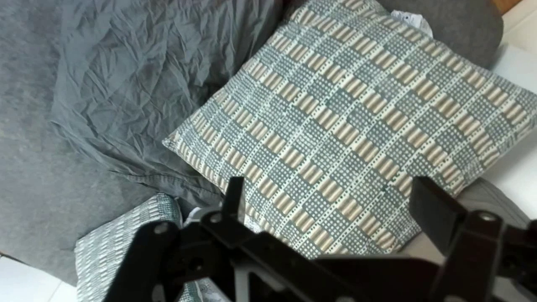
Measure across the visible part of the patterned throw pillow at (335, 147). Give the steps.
True span ≈ 40.6 cm
Opposite edges: (259, 224), (440, 42)
Apparent span = √((440 - 259)² + (224 - 42)²) = 257 px
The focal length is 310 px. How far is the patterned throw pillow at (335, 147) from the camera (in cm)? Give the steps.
Depth = focal length × true span / apparent span = 310 × 40.6 / 257 = 49.0 cm
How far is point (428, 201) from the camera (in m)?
0.141
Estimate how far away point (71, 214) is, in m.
0.950
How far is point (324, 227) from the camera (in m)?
0.468
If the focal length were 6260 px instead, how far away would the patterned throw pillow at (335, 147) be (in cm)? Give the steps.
Depth = focal length × true span / apparent span = 6260 × 40.6 / 257 = 988.9 cm
